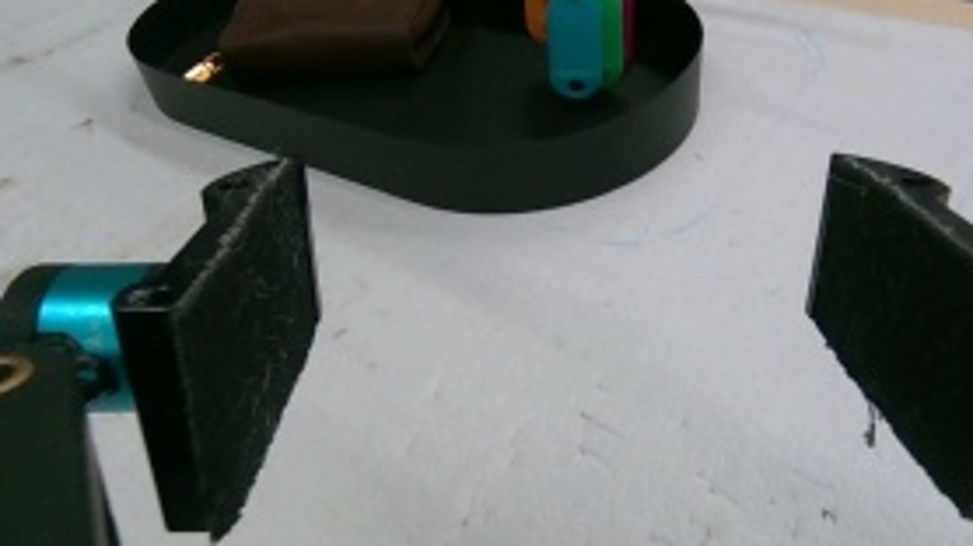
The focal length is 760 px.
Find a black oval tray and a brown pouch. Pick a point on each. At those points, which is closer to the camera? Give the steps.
Black oval tray: pixel (463, 152), depth ≈ 26.2 cm
Brown pouch: pixel (330, 12), depth ≈ 36.8 cm
Depths: 26.2 < 36.8
Closer: black oval tray
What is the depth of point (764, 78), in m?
0.326
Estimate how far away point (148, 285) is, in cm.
7.6
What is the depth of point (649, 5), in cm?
34.2
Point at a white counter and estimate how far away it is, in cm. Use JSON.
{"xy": [603, 498], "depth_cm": 18.7}
